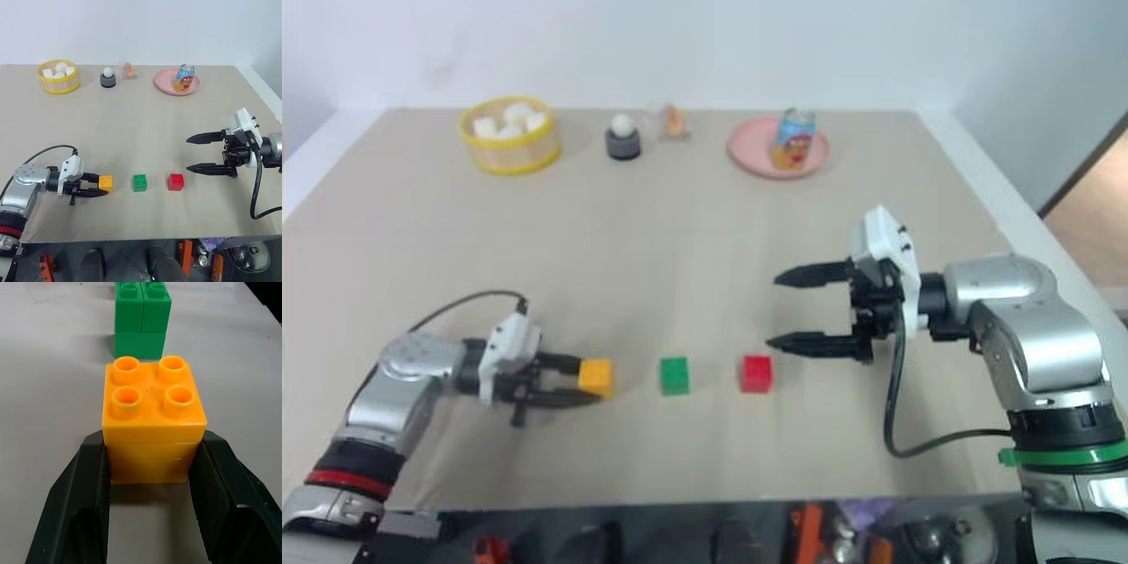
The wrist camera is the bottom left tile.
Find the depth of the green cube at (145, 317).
Approx. 12.6 cm.
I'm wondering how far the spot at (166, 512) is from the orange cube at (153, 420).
Approx. 3.5 cm.
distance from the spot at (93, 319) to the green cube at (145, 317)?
Approx. 6.8 cm.
